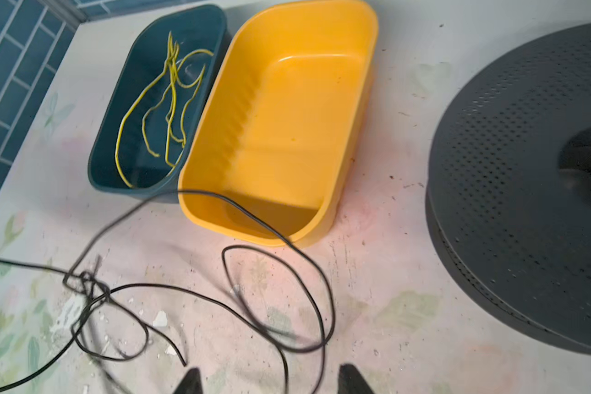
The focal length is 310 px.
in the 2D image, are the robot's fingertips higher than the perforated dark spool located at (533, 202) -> no
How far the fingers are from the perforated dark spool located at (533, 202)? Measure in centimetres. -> 20.0
